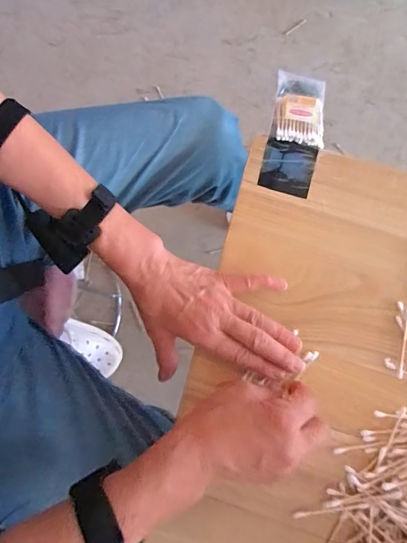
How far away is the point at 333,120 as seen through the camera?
1081mm

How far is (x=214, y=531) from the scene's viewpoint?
16.66 inches

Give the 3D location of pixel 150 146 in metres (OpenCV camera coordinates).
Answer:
(-0.068, -0.163, 0.468)

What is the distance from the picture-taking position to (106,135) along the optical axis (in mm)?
447

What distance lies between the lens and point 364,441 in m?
0.44

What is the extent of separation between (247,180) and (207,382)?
22.7 centimetres

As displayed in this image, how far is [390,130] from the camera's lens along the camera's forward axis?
41.43 inches

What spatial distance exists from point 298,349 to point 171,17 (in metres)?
1.02

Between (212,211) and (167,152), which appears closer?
(167,152)

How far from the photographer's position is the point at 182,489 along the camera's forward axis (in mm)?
335

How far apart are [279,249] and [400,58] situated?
0.94 m

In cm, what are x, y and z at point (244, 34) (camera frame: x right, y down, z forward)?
(11.3, -67.7, 101.0)

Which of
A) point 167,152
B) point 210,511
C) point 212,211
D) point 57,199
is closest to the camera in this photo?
point 57,199

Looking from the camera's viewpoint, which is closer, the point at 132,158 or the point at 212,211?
the point at 132,158

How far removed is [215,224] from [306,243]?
0.53m

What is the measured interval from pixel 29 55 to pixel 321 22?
33.06 inches

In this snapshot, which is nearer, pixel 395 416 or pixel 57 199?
pixel 57 199

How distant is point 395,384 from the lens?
1.475 feet

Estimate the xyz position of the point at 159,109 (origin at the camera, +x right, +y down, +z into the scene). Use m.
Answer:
(-0.059, -0.214, 0.470)

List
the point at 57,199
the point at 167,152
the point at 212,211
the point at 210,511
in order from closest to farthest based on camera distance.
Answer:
the point at 57,199 < the point at 210,511 < the point at 167,152 < the point at 212,211

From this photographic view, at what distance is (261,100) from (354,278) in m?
0.72

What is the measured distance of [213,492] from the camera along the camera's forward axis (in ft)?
1.40

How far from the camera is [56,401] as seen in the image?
17.33 inches
